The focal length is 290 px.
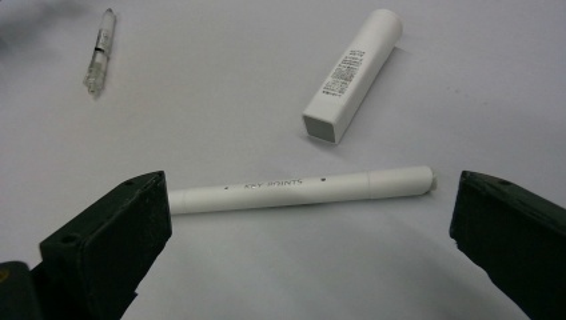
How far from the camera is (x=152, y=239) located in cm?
7.9

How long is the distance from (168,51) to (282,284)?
0.22 metres

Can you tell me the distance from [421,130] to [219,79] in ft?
0.46

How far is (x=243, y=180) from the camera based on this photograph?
15.8 cm

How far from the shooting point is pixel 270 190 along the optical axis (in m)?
0.14

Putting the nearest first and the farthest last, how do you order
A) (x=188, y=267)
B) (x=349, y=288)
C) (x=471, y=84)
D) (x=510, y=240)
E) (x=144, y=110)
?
(x=510, y=240), (x=349, y=288), (x=188, y=267), (x=471, y=84), (x=144, y=110)

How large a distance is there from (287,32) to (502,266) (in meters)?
0.21

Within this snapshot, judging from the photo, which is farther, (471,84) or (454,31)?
(454,31)

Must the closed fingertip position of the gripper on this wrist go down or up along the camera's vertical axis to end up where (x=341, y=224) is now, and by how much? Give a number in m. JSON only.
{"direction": "down", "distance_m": 0.023}

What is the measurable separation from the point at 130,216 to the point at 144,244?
0.034 ft

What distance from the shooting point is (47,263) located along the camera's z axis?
55 millimetres

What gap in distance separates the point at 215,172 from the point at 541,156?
158mm

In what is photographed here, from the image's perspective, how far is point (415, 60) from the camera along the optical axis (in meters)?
0.18

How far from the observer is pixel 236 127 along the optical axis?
181mm

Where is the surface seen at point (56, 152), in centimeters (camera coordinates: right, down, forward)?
(-16.4, -0.5, 20.9)

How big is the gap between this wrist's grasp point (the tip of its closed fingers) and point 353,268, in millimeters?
45

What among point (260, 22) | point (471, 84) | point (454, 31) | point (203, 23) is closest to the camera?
point (471, 84)

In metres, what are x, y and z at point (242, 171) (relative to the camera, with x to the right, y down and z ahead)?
(-0.022, 0.006, 0.161)

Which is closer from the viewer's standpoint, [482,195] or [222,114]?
[482,195]

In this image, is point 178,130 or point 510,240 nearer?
point 510,240

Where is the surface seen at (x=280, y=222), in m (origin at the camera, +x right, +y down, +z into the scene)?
(-0.001, 0.030, 0.139)

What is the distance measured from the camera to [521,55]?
0.16 metres

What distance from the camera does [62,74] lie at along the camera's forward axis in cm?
27.6

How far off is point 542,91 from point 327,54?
12.1cm

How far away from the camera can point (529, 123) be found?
5.45 inches

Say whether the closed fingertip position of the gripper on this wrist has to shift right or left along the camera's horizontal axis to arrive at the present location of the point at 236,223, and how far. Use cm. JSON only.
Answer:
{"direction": "left", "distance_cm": 3.1}

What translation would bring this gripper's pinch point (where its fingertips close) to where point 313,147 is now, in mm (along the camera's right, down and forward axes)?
(8, -13, 47)
